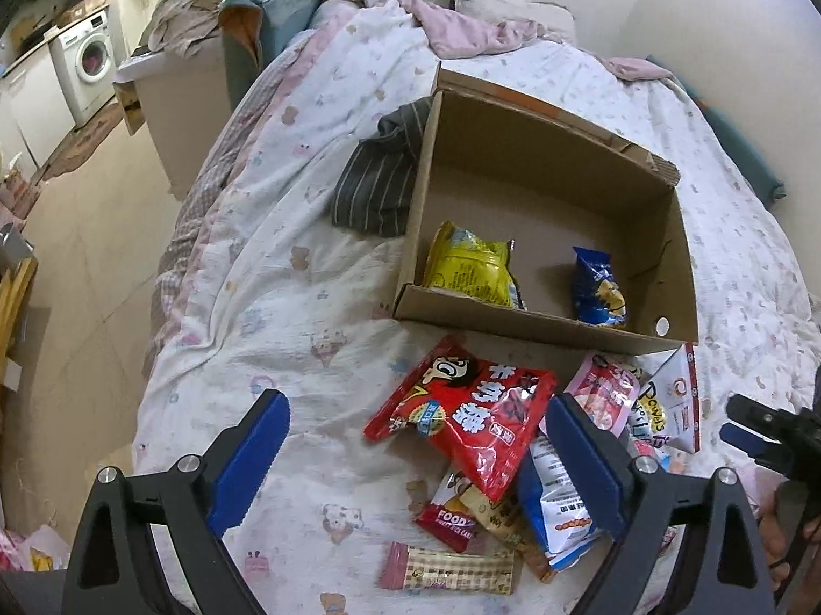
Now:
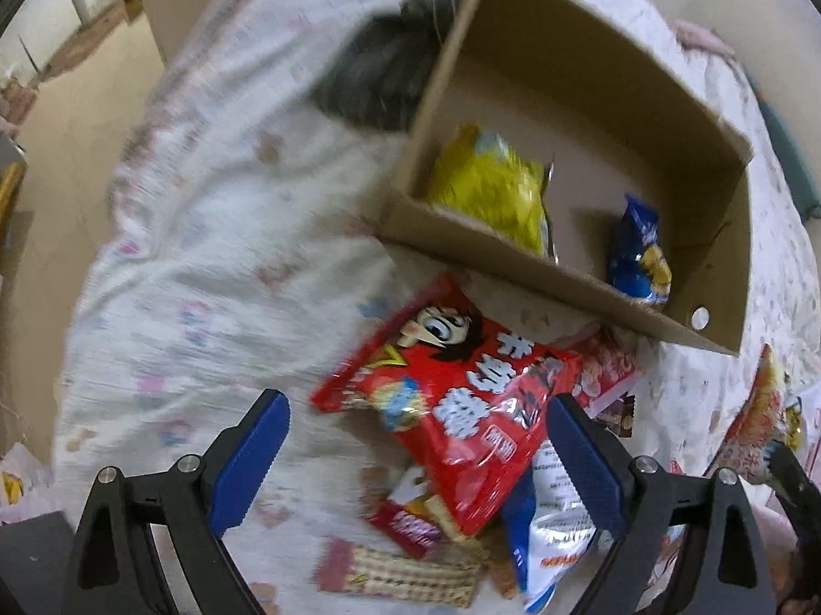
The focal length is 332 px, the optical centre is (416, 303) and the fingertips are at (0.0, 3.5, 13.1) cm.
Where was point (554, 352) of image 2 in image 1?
[531, 371]
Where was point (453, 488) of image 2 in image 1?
[476, 464]
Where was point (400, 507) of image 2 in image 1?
[441, 507]
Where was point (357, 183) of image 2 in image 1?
[372, 279]
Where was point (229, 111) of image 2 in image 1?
[260, 229]
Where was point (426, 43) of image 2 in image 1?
[404, 160]
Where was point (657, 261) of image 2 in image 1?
[610, 292]
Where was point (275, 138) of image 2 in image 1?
[303, 250]
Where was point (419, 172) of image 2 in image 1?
[416, 266]
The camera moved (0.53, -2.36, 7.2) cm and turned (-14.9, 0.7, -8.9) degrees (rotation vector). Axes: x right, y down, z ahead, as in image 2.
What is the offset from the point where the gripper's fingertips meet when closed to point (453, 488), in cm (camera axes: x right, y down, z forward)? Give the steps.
Match in image 1: (476, 464)
Lens distortion: significant, but it mostly cancels in the depth
Corrected for the turn = (476, 464) rotated by (14.9, -0.7, 8.9) degrees = (450, 374)
Disparity in y = 374 − 488 = -114 px
Pixels from centre = 374 − 303 = 71 px
Depth = (focal length × move down − pixels from centre × move ahead) ÷ disparity = (332 × (-2.36) − 71 × 7.2) ÷ (-114) = (-783.52 − 511.2) ÷ (-114) = -1294.72 ÷ (-114) = 11.4 cm
Right of the camera ≈ 1.4 cm
Down from the camera ≈ 7.2 cm
From the fingertips = (right, down, depth) − fingertips = (1.4, 7.2, 11.4) − (0.0, 3.5, 13.1) = (1.4, 3.7, -1.7) cm
Between the fingers? no
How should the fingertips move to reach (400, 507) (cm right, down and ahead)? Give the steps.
Match in image 1: (441, 507)
Lens distortion: significant, but it mostly cancels in the depth
Corrected for the turn = (441, 507) rotated by (14.9, -0.7, 8.9) degrees = (412, 404)
Disparity in y = 404 − 507 = -103 px
Pixels from centre = 404 − 303 = 101 px
Depth = (focal length × move down − pixels from centre × move ahead) ÷ disparity = (332 × (-2.36) − 101 × 7.2) ÷ (-103) = (-783.52 − 727.2) ÷ (-103) = -1510.72 ÷ (-103) = 14.7 cm
Right of the camera ≈ -0.8 cm
Down from the camera ≈ 10.5 cm
From the fingertips = (right, down, depth) − fingertips = (-0.8, 10.5, 14.7) − (0.0, 3.5, 13.1) = (-0.8, 7.0, 1.6) cm
Between the fingers? no
